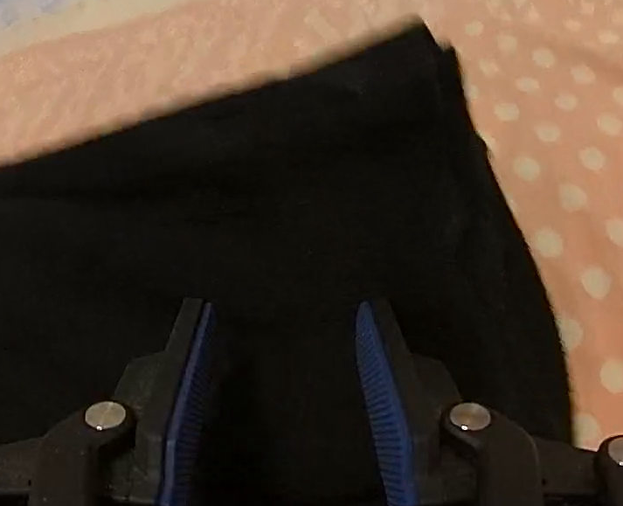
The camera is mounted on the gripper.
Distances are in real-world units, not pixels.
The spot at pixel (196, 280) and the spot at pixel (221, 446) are 5.2 centimetres apart.
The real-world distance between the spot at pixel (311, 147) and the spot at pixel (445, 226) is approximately 5.2 centimetres.
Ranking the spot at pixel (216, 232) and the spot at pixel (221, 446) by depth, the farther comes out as the spot at pixel (216, 232).
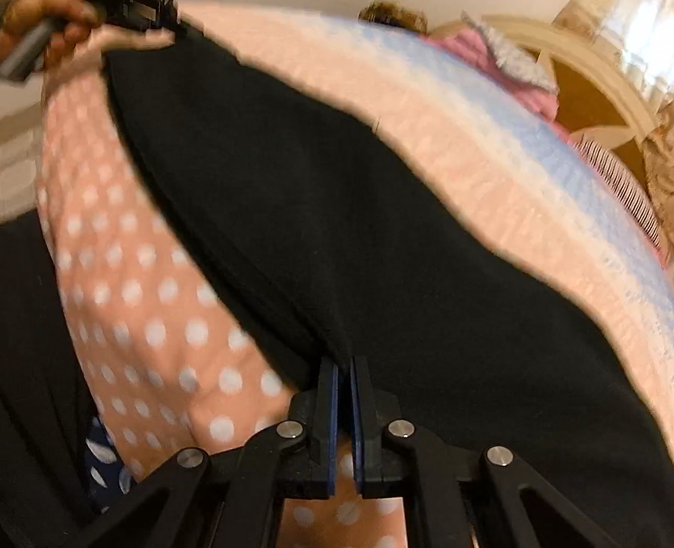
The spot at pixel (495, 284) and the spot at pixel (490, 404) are 7.1 centimetres apart.
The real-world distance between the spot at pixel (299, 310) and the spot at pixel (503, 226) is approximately 21.7 centimetres.
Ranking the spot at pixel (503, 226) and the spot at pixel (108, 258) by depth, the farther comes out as the spot at pixel (503, 226).
